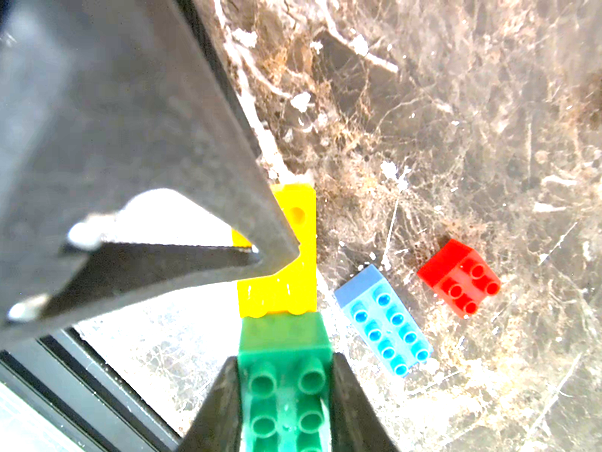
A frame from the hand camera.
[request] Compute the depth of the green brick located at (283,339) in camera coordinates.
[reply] Around 8.8 cm.
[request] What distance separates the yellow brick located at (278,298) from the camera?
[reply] Around 9.9 cm.
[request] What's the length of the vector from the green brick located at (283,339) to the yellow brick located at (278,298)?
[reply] Around 1.6 cm.
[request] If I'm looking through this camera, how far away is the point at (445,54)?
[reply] Around 14.1 cm.
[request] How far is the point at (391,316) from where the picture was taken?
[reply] Around 15.4 cm.
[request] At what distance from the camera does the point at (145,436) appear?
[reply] Around 18.3 cm.
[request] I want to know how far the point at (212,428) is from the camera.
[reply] Around 6.2 cm.
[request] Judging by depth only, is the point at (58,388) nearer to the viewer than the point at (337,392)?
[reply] No.
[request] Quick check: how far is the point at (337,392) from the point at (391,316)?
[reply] Around 8.9 cm.
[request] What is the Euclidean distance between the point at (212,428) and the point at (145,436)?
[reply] Around 18.4 cm.
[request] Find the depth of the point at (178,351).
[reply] Around 16.8 cm.
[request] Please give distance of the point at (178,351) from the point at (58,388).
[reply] Around 8.4 cm.
